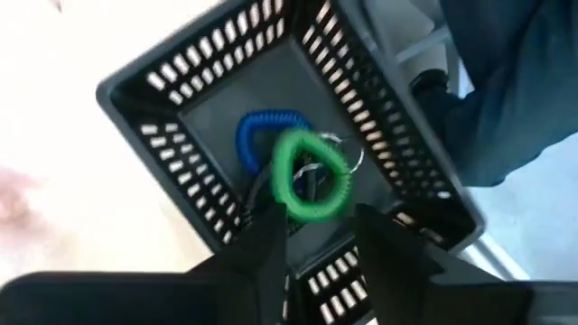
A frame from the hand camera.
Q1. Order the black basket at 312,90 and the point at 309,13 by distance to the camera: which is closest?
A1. The point at 309,13.

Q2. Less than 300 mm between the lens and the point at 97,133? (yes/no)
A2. Yes.

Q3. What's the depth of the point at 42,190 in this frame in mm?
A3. ~183 mm.

